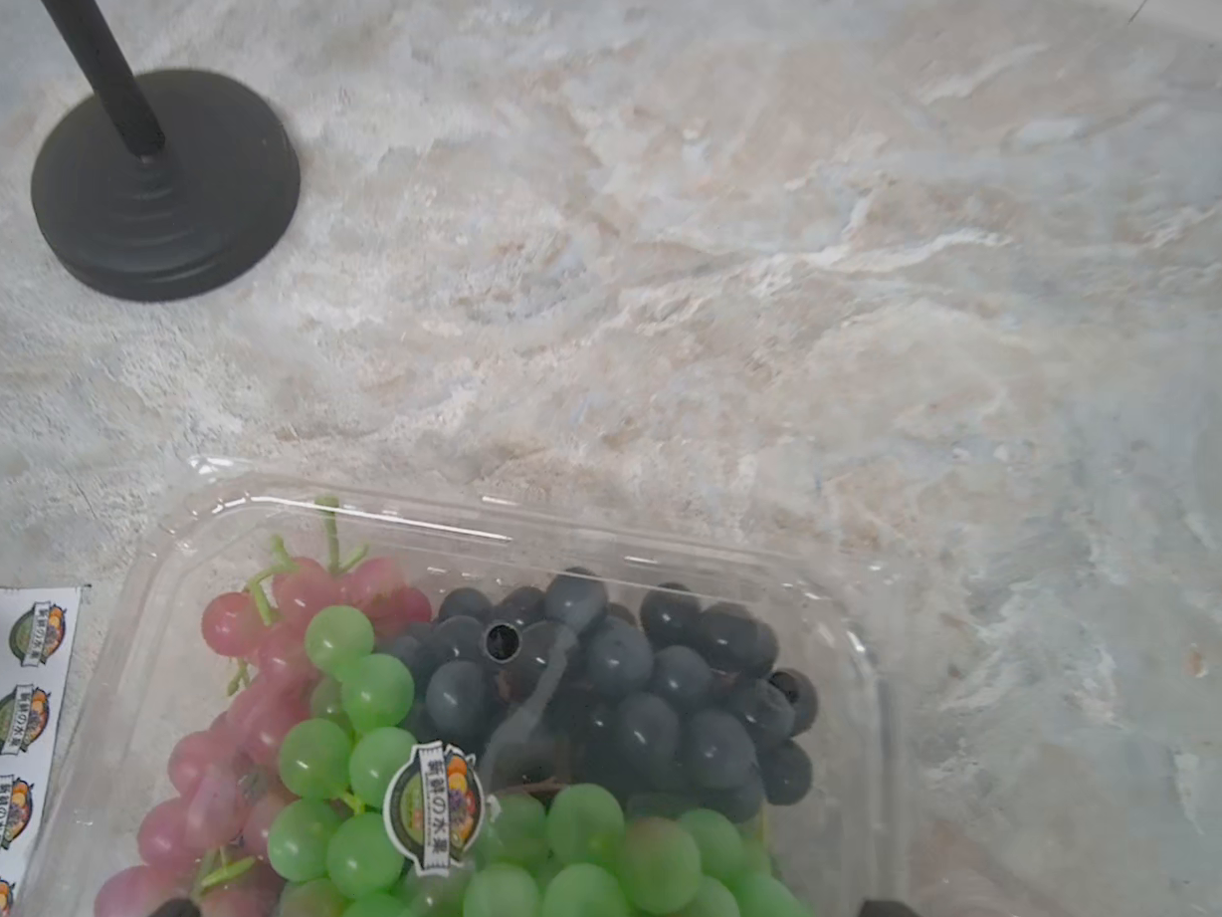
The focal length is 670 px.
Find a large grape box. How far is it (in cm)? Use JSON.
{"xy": [632, 679], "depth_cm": 17.7}
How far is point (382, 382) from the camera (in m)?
0.280
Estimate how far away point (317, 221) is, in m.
0.307
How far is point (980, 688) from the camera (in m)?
0.240
